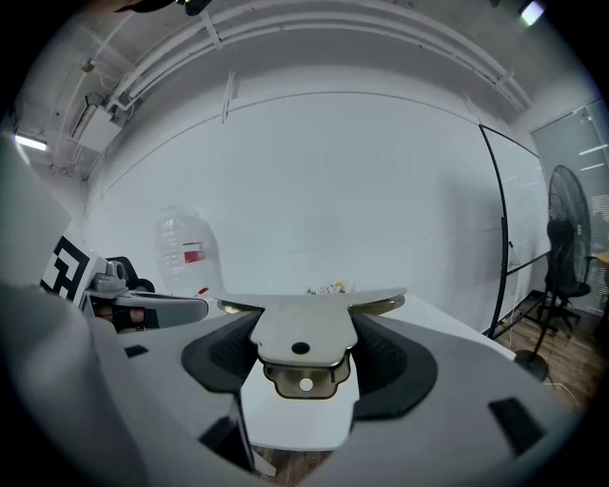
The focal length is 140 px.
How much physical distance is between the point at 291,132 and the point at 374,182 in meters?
0.593

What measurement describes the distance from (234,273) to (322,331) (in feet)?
2.779

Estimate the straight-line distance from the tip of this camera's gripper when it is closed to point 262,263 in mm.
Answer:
727

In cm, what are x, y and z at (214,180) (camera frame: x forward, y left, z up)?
(80.4, 59.6, 40.6)

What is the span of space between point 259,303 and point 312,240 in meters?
0.666

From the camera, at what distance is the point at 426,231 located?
731mm

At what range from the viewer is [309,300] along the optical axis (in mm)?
118

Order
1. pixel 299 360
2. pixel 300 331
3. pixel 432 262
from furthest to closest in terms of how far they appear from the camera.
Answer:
1. pixel 432 262
2. pixel 300 331
3. pixel 299 360

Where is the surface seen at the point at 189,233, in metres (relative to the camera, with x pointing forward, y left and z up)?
(0.656, 0.629, 0.048)

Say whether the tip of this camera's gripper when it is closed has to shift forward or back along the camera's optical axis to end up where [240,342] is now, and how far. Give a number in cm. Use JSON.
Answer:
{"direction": "back", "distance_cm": 3.0}

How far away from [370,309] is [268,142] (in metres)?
1.001

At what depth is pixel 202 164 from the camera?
2.654ft

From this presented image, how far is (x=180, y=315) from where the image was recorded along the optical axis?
4.44 inches

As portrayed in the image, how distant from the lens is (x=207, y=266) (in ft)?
2.460

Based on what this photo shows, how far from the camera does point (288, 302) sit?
0.378ft

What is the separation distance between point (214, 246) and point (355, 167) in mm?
969

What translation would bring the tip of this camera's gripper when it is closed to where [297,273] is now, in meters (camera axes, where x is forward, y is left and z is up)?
(0.671, 0.040, -0.119)

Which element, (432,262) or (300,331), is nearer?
(300,331)

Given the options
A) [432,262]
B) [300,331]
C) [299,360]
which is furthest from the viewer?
[432,262]

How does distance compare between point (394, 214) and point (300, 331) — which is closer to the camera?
point (300, 331)

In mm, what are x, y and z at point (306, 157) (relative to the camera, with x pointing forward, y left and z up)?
(769, -6, 497)

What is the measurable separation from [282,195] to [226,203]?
35.0 cm

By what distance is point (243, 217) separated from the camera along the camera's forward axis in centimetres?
79.3

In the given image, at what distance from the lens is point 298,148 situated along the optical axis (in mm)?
771

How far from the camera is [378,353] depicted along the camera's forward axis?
0.220 feet

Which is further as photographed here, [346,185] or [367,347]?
[346,185]

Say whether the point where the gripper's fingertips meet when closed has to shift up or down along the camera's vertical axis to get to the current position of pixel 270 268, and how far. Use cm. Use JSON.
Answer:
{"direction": "down", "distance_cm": 9.5}
